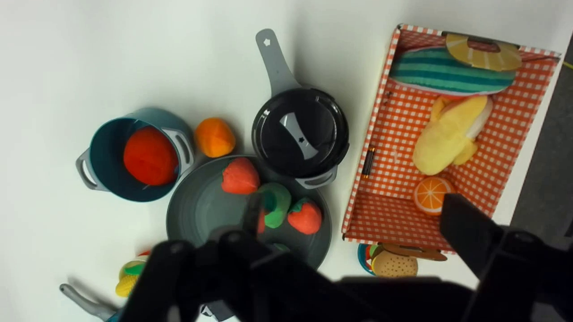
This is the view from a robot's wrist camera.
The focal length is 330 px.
The z-distance from the camera to the black lidded pot located at <300, 134> is 377 millimetres.
The picture puts the round dark gray plate located at <197, 203> at a depth of 506 millimetres.
Along the camera's viewing axis, the point at <176, 88> is 460 millimetres out.
Of the two, the point at <194, 257> and the blue-teal pot located at <163, 117>, the farther is the blue-teal pot located at <163, 117>.
In this image, the depth of the smaller orange toy located at <215, 137> is roughly 440 millimetres.
The z-distance from the camera to the orange-red roundish plushie located at <151, 156> is 415 millimetres.
The camera sees the point at <369, 38> at a depth of 432 millimetres.
The distance from the camera to the burger located at <396, 264> is 475 millimetres.
